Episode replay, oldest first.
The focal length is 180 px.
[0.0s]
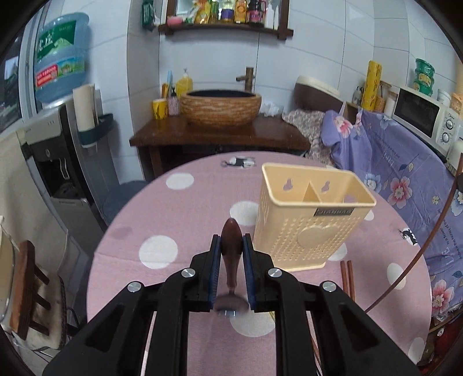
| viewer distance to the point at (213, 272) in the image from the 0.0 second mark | 82 mm |
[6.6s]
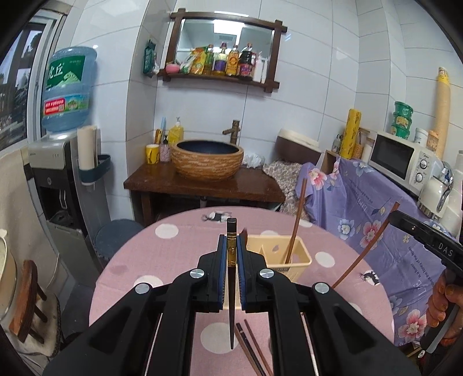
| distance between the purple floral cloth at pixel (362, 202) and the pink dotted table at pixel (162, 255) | 1006 mm |
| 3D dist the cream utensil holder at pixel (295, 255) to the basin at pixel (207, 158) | 572 mm |
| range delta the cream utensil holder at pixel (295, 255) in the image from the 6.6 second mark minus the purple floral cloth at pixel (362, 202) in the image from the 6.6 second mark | -505 mm |
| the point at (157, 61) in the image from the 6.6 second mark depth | 794 mm |
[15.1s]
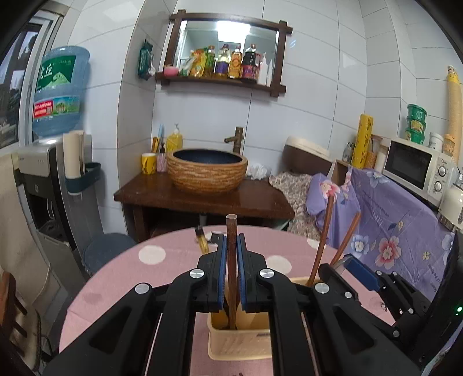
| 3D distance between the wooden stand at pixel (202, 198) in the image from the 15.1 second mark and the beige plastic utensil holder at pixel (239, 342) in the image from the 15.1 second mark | 608 mm |
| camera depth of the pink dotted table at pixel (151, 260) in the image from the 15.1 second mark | 374 mm |
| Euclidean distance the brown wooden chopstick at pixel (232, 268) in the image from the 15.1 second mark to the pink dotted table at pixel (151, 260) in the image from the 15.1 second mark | 339 mm |
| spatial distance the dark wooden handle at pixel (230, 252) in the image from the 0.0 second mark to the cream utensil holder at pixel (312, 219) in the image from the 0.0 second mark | 106 mm |
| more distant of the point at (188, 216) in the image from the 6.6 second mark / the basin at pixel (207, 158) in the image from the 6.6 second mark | The basin at pixel (207, 158) in the image from the 6.6 second mark |
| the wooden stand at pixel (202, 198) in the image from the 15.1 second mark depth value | 720 mm |
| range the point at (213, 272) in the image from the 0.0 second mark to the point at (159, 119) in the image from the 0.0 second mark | 979 mm |
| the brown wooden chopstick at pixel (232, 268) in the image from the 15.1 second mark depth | 117 mm |
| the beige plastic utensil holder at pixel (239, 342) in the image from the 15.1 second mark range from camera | 142 mm |
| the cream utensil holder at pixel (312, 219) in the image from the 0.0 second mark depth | 172 mm |
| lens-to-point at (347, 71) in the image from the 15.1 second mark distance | 841 mm |
